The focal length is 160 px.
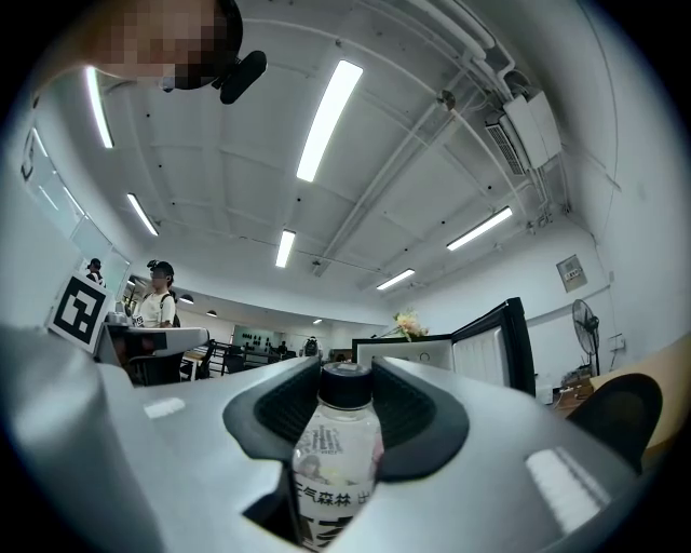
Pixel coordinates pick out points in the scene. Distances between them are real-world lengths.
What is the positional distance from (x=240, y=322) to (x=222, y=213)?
12.111ft

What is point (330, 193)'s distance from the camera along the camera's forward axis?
104.37 inches

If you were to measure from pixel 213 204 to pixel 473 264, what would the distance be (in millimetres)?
6001

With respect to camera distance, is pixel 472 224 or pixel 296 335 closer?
pixel 472 224

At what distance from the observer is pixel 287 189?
2.605 metres

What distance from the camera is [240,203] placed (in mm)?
2826

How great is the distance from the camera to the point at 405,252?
3873 mm

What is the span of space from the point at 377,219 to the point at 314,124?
2100 millimetres

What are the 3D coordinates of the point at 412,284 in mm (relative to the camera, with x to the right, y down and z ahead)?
(1935, 258, 4526)

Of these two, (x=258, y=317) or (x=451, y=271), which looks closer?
(x=451, y=271)

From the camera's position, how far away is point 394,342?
591 millimetres

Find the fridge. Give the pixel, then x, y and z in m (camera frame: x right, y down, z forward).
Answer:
(454, 351), at (0.374, 0.264, 0.476)

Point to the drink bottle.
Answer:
(336, 463)

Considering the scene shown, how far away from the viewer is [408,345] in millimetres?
578

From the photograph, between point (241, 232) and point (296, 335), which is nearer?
point (241, 232)

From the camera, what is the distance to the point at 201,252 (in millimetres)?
3664

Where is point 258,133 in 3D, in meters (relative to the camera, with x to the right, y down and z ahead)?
(-1.257, -2.044, 1.723)

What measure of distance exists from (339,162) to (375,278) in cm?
345.5

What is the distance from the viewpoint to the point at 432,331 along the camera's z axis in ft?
12.749
